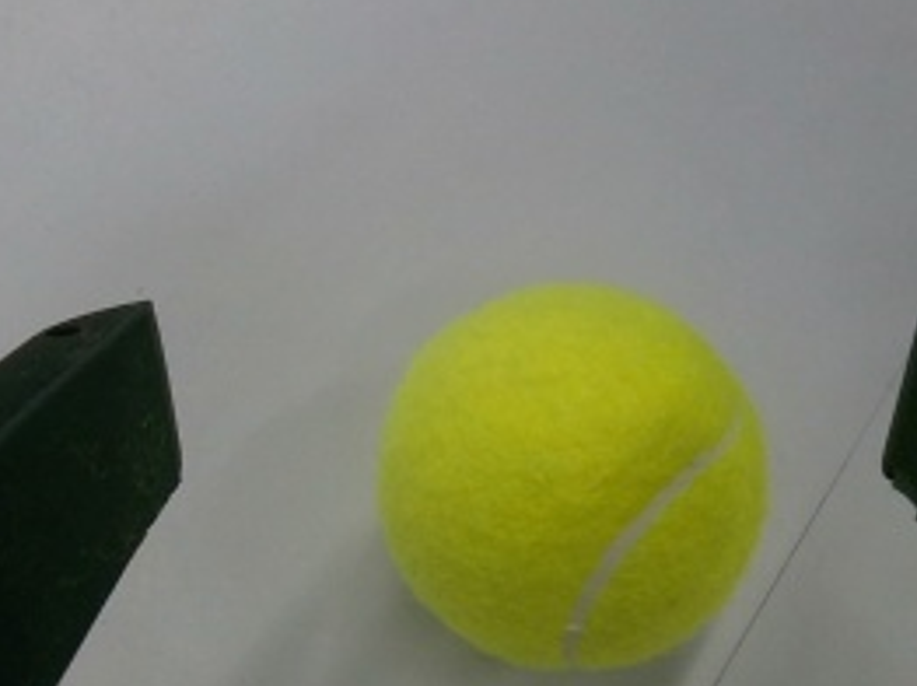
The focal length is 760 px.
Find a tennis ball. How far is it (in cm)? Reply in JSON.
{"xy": [572, 446], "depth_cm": 10.3}
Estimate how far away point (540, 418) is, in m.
0.104
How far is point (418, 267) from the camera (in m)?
0.190
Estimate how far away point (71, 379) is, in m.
0.070
